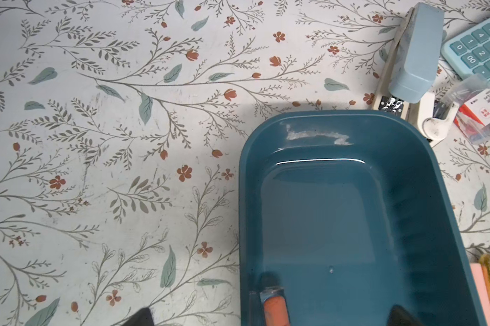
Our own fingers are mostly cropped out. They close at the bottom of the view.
Query: What is the two-direction offset between the gripper axis and the orange-filled tube at (277, 325)? No need to be exact. Don't use digits.
Result: Right: one centimetre; down: nine centimetres.
